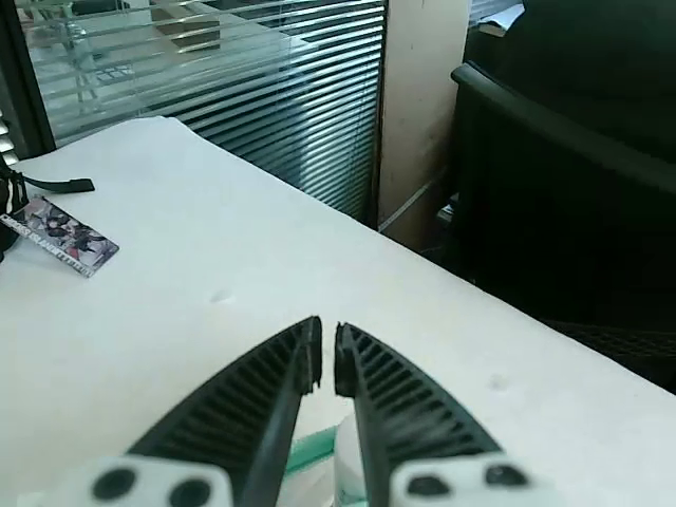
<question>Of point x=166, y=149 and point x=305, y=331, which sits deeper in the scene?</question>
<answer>Point x=166, y=149.</answer>
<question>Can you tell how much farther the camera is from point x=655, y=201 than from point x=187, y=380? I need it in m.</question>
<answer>by 0.082 m</answer>
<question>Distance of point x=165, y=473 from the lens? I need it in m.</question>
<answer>About 0.072 m.</answer>
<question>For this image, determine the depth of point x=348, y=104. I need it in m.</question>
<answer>Around 1.119 m.</answer>
